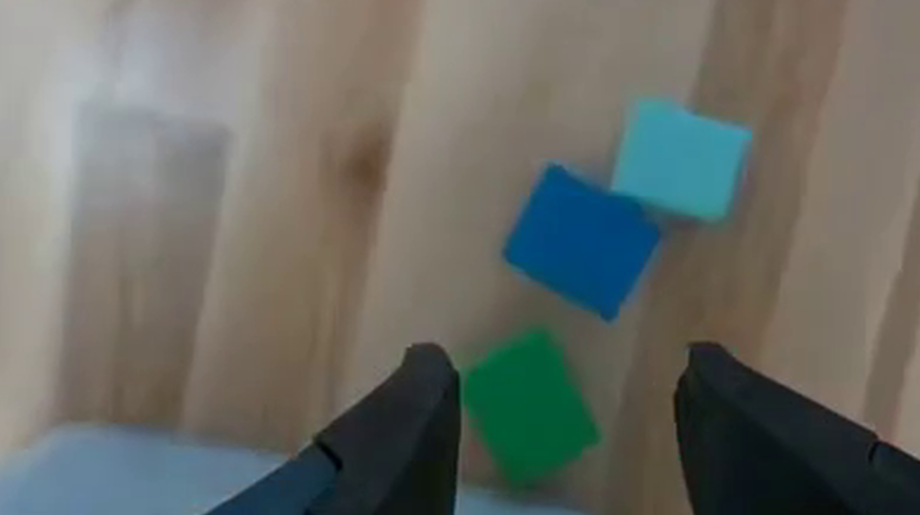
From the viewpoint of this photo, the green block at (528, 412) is 219 millimeters away.
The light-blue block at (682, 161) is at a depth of 222 millimeters.
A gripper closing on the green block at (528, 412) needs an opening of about 32 millimeters.
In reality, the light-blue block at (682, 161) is 38 millimeters wide.
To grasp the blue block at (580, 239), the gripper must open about 40 millimeters.
